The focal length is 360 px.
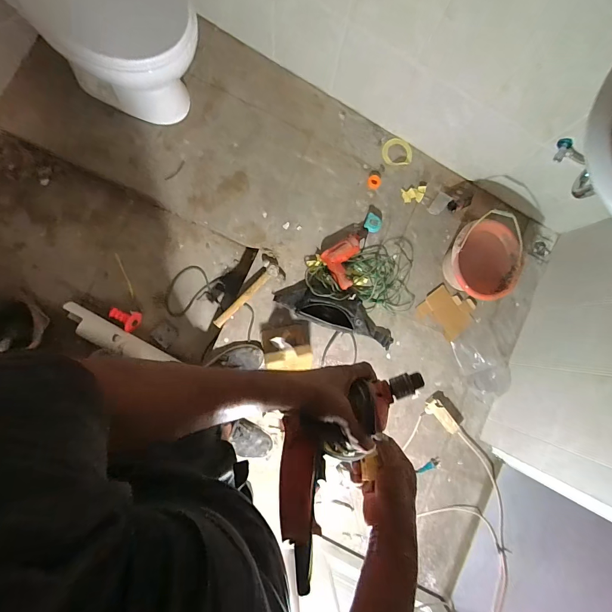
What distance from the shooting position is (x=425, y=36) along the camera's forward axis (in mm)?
1046

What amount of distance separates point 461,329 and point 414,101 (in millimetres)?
901

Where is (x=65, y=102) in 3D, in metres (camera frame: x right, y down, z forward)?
(-0.827, -0.706, 1.342)

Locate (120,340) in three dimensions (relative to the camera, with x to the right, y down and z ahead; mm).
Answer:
(-648, 123, 1326)

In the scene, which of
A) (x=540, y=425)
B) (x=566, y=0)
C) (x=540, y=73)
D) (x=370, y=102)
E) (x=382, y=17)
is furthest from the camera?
(x=370, y=102)

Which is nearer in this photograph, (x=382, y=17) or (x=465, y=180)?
(x=382, y=17)

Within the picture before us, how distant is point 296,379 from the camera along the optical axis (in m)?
0.427

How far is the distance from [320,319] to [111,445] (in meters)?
1.025

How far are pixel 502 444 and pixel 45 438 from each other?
1564mm

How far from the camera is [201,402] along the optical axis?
14.81 inches

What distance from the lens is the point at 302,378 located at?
43.0cm

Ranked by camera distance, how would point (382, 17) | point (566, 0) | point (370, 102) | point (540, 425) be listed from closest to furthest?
1. point (566, 0)
2. point (382, 17)
3. point (540, 425)
4. point (370, 102)

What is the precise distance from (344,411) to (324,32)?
51.40 inches

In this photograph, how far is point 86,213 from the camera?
137.2 centimetres

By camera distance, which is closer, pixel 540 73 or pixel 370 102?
pixel 540 73

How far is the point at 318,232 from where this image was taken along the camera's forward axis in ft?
4.642

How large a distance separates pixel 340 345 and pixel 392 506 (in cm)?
95.9

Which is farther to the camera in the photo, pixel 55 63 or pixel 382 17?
pixel 55 63

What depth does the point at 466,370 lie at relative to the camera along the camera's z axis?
1.452 m

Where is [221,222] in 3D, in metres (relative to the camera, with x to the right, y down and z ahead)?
(-0.310, -0.309, 1.382)

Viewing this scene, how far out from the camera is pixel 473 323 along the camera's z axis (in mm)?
1475

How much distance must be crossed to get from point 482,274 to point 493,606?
4.431ft

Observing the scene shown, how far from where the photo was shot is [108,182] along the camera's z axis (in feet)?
4.480
